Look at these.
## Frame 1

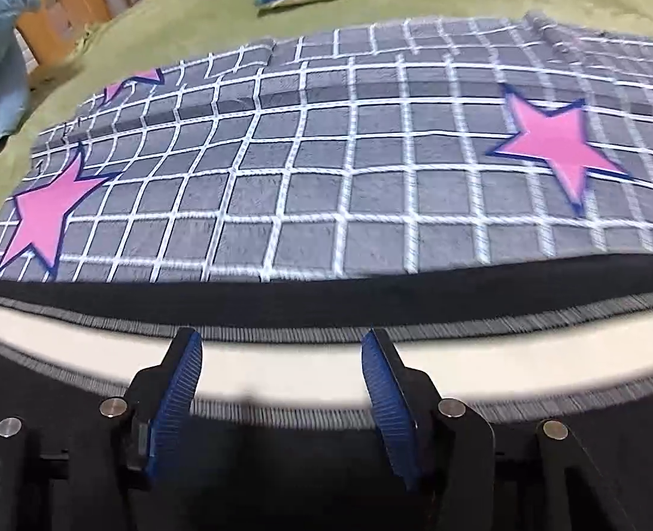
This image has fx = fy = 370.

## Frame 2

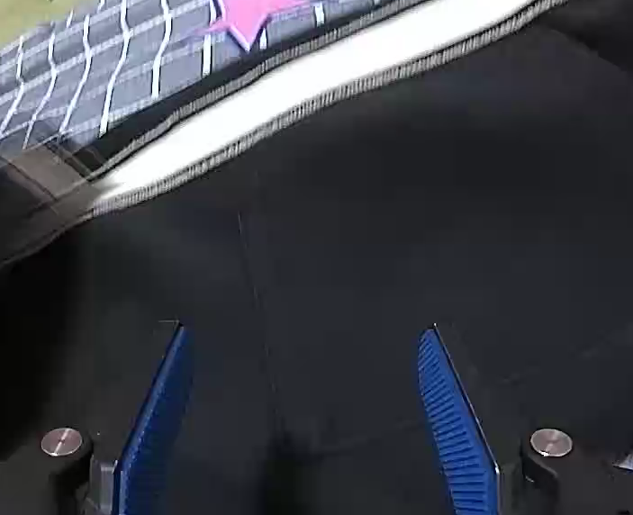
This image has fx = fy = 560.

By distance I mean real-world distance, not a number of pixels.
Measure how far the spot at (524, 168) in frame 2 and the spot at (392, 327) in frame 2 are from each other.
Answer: approx 7.8 centimetres
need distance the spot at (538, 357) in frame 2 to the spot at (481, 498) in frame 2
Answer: 9.3 centimetres
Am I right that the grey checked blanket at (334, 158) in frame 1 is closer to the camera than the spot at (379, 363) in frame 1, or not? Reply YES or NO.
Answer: NO
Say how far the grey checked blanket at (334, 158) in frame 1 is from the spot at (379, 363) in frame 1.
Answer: I get 18.6 centimetres.
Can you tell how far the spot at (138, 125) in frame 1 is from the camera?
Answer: Roughly 33.3 centimetres from the viewpoint.
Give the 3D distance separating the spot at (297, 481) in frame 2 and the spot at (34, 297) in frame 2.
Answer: Looks like 16.6 centimetres.
